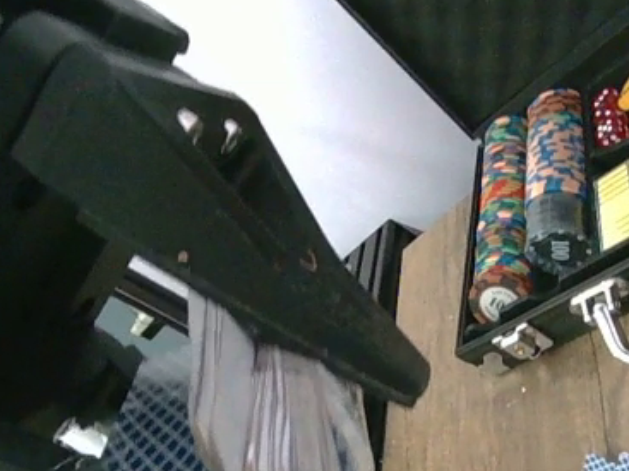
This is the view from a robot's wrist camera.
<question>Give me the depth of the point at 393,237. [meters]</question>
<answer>About 0.690 m</answer>
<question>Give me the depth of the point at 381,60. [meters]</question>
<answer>About 0.587 m</answer>
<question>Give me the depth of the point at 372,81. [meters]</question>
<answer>About 0.602 m</answer>
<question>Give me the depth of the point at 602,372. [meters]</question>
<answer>About 0.335 m</answer>
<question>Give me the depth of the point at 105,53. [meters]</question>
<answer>About 0.104 m</answer>
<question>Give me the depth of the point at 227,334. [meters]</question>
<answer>About 0.108 m</answer>
